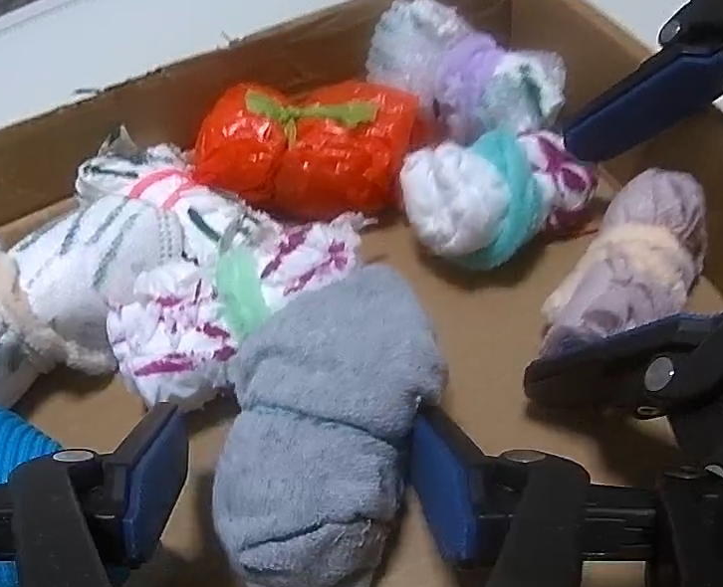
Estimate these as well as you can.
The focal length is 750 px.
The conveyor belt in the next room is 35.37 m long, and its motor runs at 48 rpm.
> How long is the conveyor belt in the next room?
The conveyor belt in the next room is 35.37 m long.
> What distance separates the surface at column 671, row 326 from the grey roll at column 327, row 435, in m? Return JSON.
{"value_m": 0.072}
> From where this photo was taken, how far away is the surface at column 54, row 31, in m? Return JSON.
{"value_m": 0.330}
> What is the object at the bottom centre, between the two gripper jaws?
A rolled-up grey cloth bundle
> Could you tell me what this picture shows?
Several tied or wrapped bundles of cloth and plastic lie in a cardboard box, with black and blue gripper jaws reaching in around them.
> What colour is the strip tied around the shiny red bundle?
The strip tied around the red bundle is green.
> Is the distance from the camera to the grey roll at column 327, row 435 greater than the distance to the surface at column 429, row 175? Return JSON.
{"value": false}
